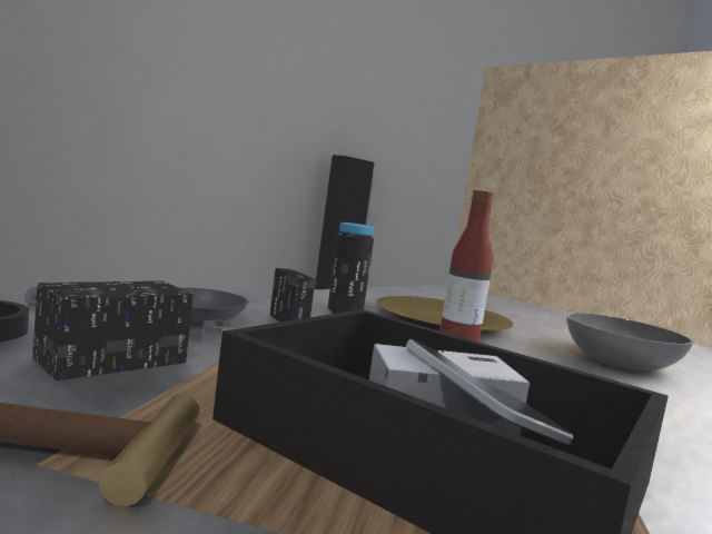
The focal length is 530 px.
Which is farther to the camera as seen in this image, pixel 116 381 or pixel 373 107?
pixel 373 107

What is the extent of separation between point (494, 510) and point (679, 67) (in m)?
1.145

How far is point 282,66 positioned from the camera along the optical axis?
270.1cm

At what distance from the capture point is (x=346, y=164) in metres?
2.623

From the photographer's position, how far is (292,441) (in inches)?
15.33

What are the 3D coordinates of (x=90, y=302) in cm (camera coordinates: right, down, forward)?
(-23.8, 3.1, 48.0)

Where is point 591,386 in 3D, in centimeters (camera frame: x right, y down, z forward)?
(19.8, 10.1, 44.9)

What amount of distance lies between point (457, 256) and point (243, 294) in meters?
0.398

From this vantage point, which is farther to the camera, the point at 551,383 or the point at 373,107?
the point at 373,107

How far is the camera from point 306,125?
2771mm

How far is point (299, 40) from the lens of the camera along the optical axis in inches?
106.31

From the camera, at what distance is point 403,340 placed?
0.552m

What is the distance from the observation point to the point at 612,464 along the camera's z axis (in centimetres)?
44.1

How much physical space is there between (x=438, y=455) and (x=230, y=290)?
2.596 meters

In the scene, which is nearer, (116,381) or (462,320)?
(116,381)

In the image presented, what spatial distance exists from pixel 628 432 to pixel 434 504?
0.674 feet

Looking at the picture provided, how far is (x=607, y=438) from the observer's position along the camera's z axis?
443mm
